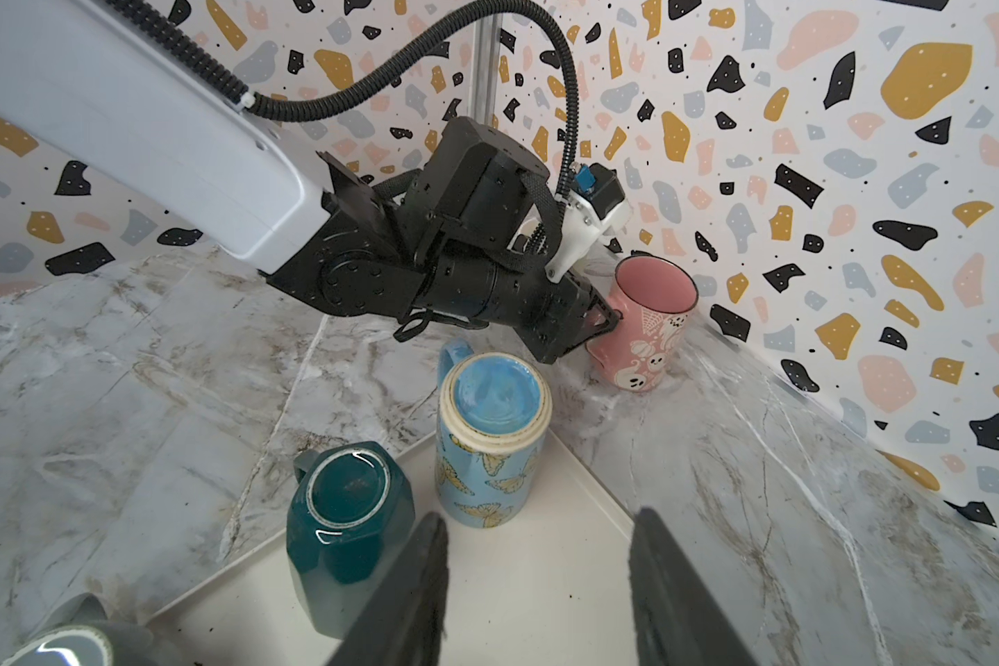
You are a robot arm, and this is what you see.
Does the light blue mug seen at 492,388 measure less than 10cm from side to side? Reply YES or NO.
YES
Tell which is farther away: the cream plastic tray seen at 539,620 or the pink mug seen at 636,351.
the pink mug
Which is the closer of the two, the teal mug seen at 353,510 or the light blue mug seen at 492,388?
the teal mug
Looking at this picture, how long is the light blue mug seen at 492,388?
13.3cm
